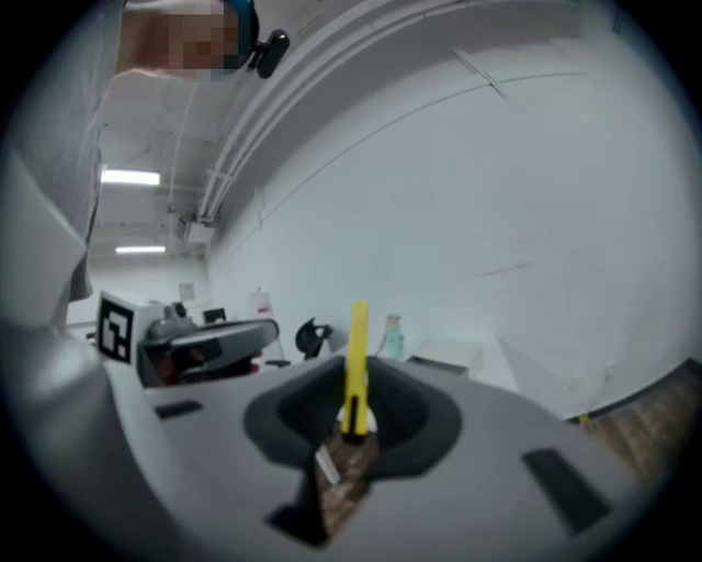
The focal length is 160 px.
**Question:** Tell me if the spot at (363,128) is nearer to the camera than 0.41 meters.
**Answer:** No

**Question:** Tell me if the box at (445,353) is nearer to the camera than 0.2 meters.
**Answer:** No

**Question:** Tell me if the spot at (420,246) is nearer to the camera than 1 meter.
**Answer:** Yes

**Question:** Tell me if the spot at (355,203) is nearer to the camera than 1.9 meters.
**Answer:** Yes

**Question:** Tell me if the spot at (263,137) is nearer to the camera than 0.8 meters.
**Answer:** No

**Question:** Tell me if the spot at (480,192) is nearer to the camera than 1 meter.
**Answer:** Yes

